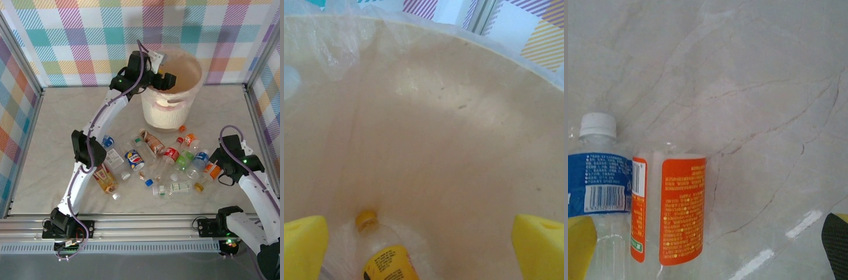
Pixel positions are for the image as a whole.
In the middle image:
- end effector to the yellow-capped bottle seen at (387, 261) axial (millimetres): 109
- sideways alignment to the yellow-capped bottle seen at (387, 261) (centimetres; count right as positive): -4
